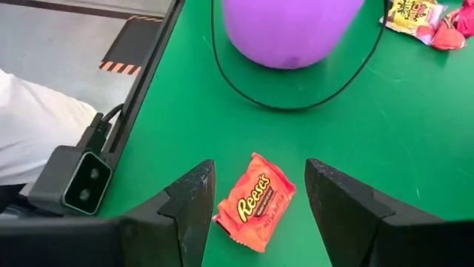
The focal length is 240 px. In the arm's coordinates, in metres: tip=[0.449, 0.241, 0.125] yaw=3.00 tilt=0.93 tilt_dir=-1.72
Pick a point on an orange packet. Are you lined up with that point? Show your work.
Orange packet: pixel (252, 208)
Spot straight below the gripper: (248, 222)
Error right in the picture ≈ 0.005 m
Error up in the picture ≈ 0.011 m
Picture right, in the arm's axes = (cos(yaw), sin(yaw)) = (cos(3.00), sin(3.00)) = (-0.990, 0.141)
Picture up, in the arm's axes = (-sin(yaw), cos(yaw)) = (-0.141, -0.990)
Move = error right × picture right + error up × picture up = 0.005 × (-0.990, 0.141) + 0.011 × (-0.141, -0.990) = (-0.007, -0.010) m
Goal = tip + move = (0.449, 0.241) + (-0.007, -0.010) = (0.442, 0.231) m
Length of the move = √((-0.007)² + (-0.010)²) = 0.012 m
Lined up (within 0.02 m)? 0.012 < 0.02, so yes
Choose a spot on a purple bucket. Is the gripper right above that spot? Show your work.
Purple bucket: pixel (285, 33)
Spot straight below the gripper: (248, 222)
Error right in the picture ≈ 0.039 m
Error up in the picture ≈ 0.166 m
Picture right, in the arm's axes = (cos(yaw), sin(yaw)) = (cos(3.00), sin(3.00)) = (-0.990, 0.141)
Picture up, in the arm's axes = (-sin(yaw), cos(yaw)) = (-0.141, -0.990)
Move = error right × picture right + error up × picture up = 0.039 × (-0.990, 0.141) + 0.166 × (-0.141, -0.990) = (-0.062, -0.159) m
Goal = tip + move = (0.449, 0.241) + (-0.062, -0.159) = (0.387, 0.082) m
Length of the move = √((-0.062)² + (-0.159)²) = 0.171 m
Lined up (within 0.02 m)? 0.171 ≥ 0.02, so no
